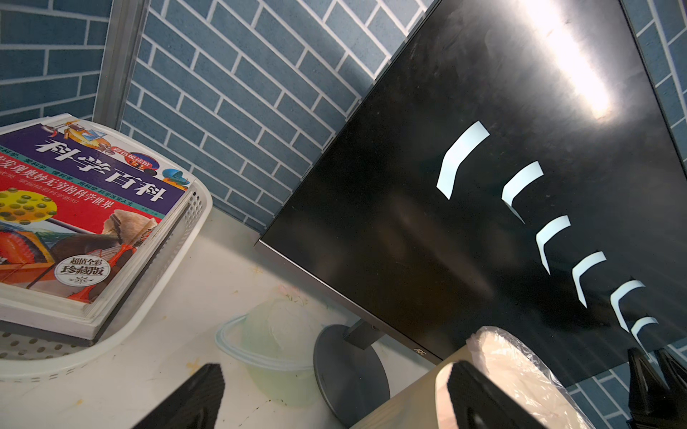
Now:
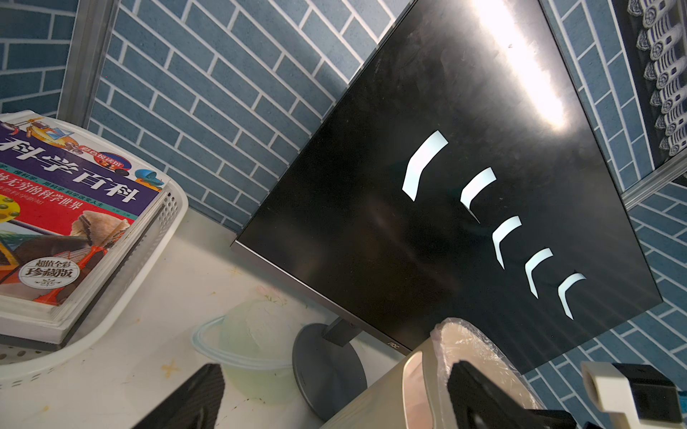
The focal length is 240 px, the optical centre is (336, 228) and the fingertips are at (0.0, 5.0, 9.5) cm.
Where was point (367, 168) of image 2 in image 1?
[397, 164]
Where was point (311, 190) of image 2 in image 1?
[336, 188]
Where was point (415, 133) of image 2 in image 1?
[452, 124]
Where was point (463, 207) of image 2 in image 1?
[504, 205]
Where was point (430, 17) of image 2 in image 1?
out of view
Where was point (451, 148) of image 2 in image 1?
[492, 140]
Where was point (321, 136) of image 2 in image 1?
[349, 131]
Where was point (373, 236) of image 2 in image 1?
[400, 236]
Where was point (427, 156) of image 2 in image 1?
[465, 150]
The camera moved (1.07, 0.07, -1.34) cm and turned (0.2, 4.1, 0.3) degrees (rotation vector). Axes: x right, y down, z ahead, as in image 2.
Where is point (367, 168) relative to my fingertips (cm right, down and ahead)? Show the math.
Same point in image 1: (397, 164)
Lens distortion: small
Corrected for the turn = (397, 164) rotated by (-0.2, -4.1, -0.3) degrees = (379, 166)
Disparity in x = 379 - 367 = 12 px
Pixels from centre = 379 - 336 = 43 px
Depth = (focal length * move right - pixels from centre * move ahead) / disparity = (240 * 1.07 - 43 * (-1.34)) / 12 = (256.8 - (-57.62)) / 12 = 314.42 / 12 = 26.2 cm
Right of the camera ~ 3.3 cm
Down from the camera ~ -6.1 cm
From the fingertips = (right, down, depth) - fingertips = (3.3, -6.1, 26.2) - (0.0, 5.0, 9.5) = (3.3, -11.1, 16.7) cm
Between the fingers? no
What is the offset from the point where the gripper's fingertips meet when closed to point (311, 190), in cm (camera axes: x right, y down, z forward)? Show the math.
Same point in image 1: (336, 188)
Lens distortion: small
Corrected for the turn = (336, 188) rotated by (-0.2, -4.1, -0.3) degrees = (319, 189)
Disparity in x = 319 - 311 = 8 px, too small to triangulate
Depth by eye ~ 26.2 cm
Right of the camera ~ -2.8 cm
Down from the camera ~ -3.9 cm
From the fingertips = (right, down, depth) - fingertips = (-2.8, -3.9, 26.2) - (0.0, 5.0, 9.5) = (-2.8, -8.9, 16.7) cm
Between the fingers? no
